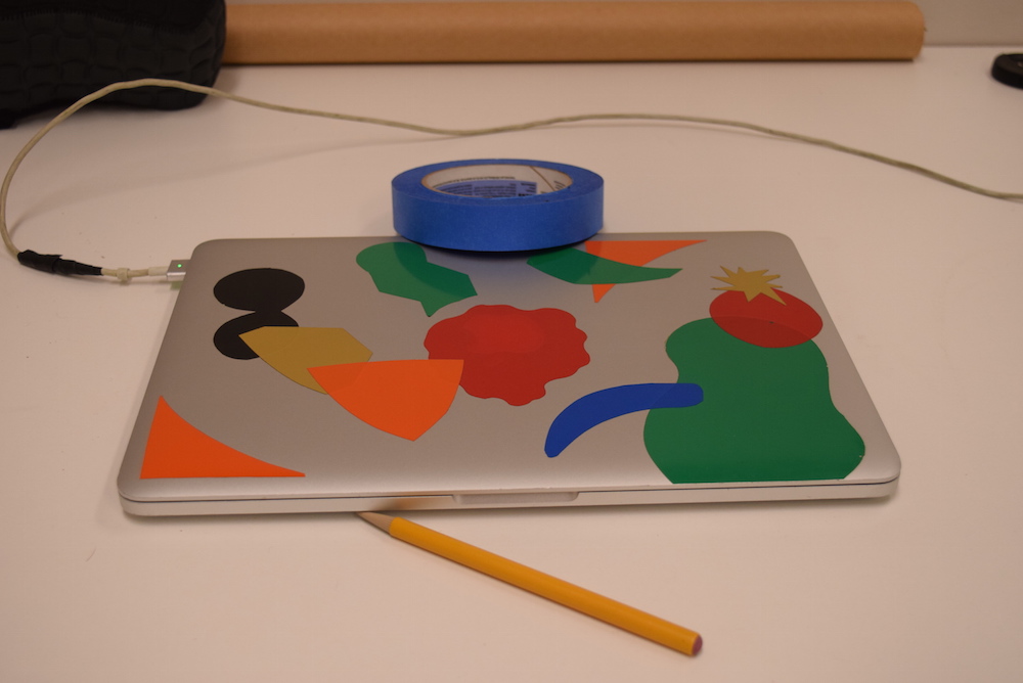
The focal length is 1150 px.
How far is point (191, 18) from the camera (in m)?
0.832
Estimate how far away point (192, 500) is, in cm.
46.0
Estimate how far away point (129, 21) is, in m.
0.815
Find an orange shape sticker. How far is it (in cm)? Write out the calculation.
Position in the image: (194, 452)
Edge pixels: (149, 440), (303, 474)
Apparent size = √((303 - 149)² + (474 - 440)²) = 158 px
Actual size ≈ 6.5 cm
Distance = focal length · actual size / apparent size = 1150 · 6.5 / 158 = 47.3 cm
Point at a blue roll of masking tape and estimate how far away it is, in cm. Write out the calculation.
Position in the image: (497, 206)
Edge pixels: (393, 206), (602, 203)
Apparent size = √((602 - 393)² + (206 - 203)²) = 209 px
Actual size ≈ 11.3 cm
Distance = focal length · actual size / apparent size = 1150 · 11.3 / 209 = 62.2 cm
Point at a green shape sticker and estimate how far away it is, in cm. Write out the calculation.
Position in the image: (750, 414)
Edge pixels: (652, 410), (862, 441)
Apparent size = √((862 - 652)² + (441 - 410)²) = 212 px
Actual size ≈ 9.0 cm
Distance = focal length · actual size / apparent size = 1150 · 9.0 / 212 = 48.8 cm
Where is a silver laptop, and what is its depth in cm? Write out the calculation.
Position in the image: (498, 379)
Edge pixels: (148, 385), (854, 373)
Apparent size = √((854 - 148)² + (385 - 373)²) = 706 px
Actual size ≈ 31.2 cm
Distance = focal length · actual size / apparent size = 1150 · 31.2 / 706 = 50.8 cm
